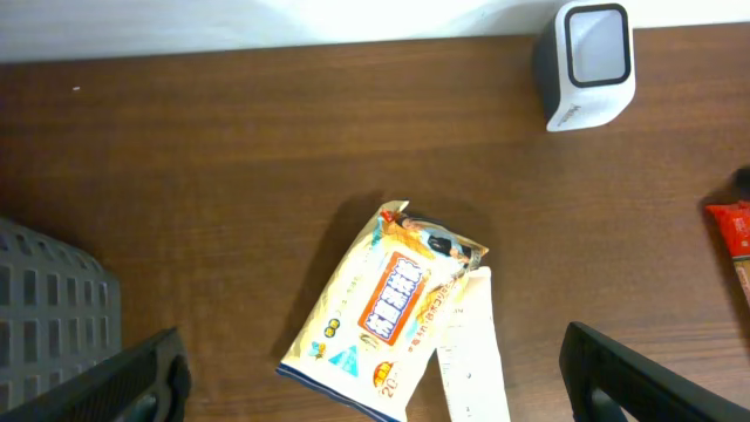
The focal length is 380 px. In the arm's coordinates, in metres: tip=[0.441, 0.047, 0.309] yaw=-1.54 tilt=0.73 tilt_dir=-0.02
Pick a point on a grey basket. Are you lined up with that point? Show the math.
Grey basket: pixel (59, 288)
Spot straight below the gripper: (362, 324)
Gap right in the image ≈ -0.244 m
Gap up in the image ≈ 0.026 m
Image right, in the arm's axes = (cos(yaw), sin(yaw)) = (cos(-1.54), sin(-1.54)) = (0.031, -1.000)
Image up, in the arm's axes = (-sin(yaw), cos(yaw)) = (1.000, 0.031)
Move = gap right × image right + gap up × image up = -0.244 × (0.031, -1.000) + 0.026 × (1.000, 0.031) = (0.018, 0.245) m
Goal = tip + move = (0.441, 0.047) + (0.018, 0.245) = (0.459, 0.292) m
Distance to move = √(0.018² + 0.245²) = 0.246 m
Lined up (within 0.02 m)? 0.246 ≥ 0.02, so no
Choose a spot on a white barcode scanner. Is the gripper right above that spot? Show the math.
White barcode scanner: pixel (584, 65)
Spot straight below the gripper: (362, 324)
Gap right in the image ≈ 0.232 m
Gap up in the image ≈ 0.270 m
Image right, in the arm's axes = (cos(yaw), sin(yaw)) = (cos(-1.54), sin(-1.54)) = (0.031, -1.000)
Image up, in the arm's axes = (-sin(yaw), cos(yaw)) = (1.000, 0.031)
Move = gap right × image right + gap up × image up = 0.232 × (0.031, -1.000) + 0.270 × (1.000, 0.031) = (0.277, -0.224) m
Goal = tip + move = (0.441, 0.047) + (0.277, -0.224) = (0.718, -0.177) m
Distance to move = √(0.277² + (-0.224)²) = 0.356 m
Lined up (within 0.02 m)? 0.356 ≥ 0.02, so no
